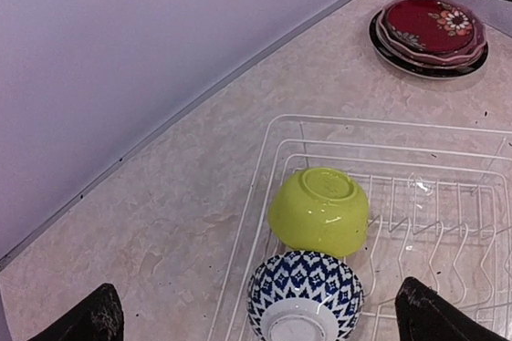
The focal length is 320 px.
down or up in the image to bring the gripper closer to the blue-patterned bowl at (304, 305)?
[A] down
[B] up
[A]
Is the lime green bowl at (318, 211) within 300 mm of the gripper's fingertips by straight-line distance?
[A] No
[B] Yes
[B]
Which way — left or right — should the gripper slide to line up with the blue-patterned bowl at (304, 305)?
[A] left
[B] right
[B]
